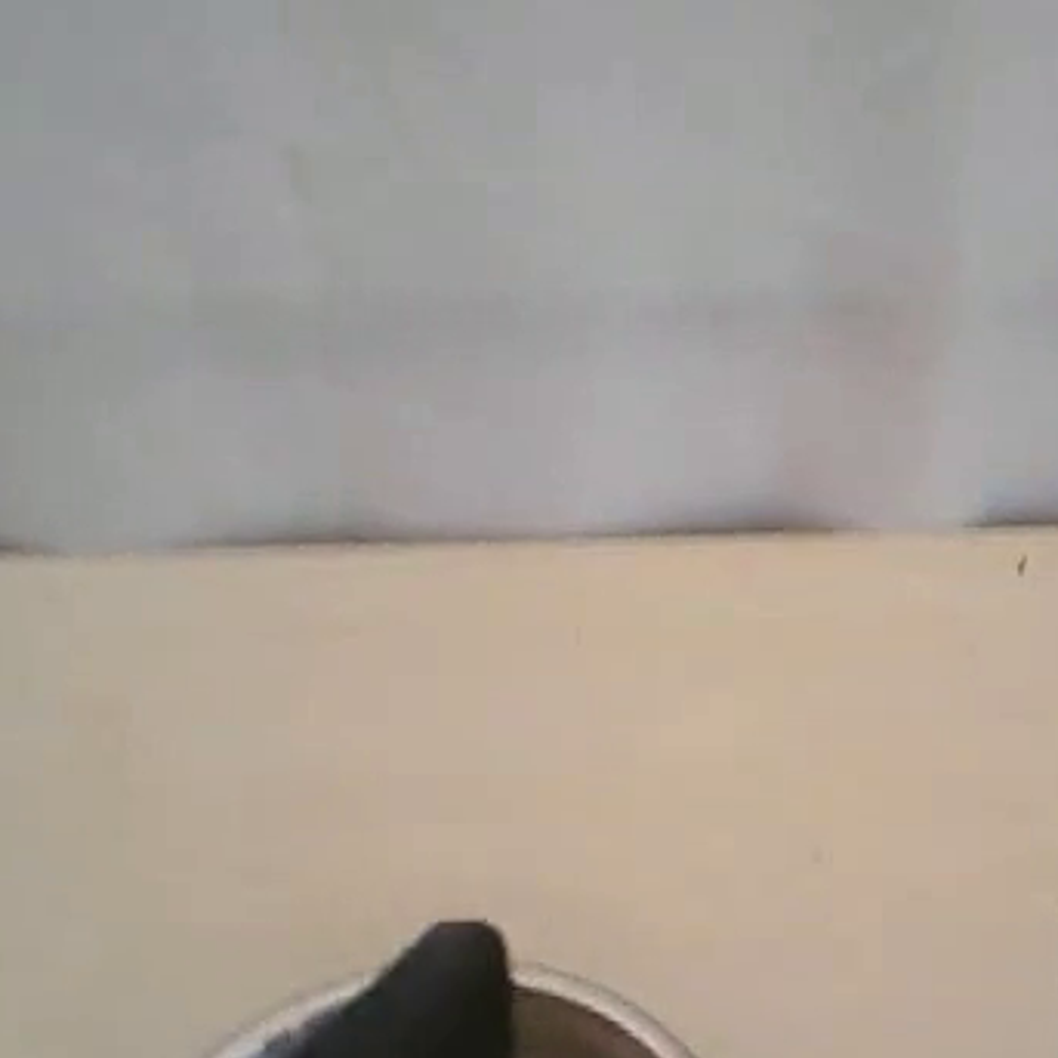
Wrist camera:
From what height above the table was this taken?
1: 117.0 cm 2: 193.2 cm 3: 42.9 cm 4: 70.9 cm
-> 3
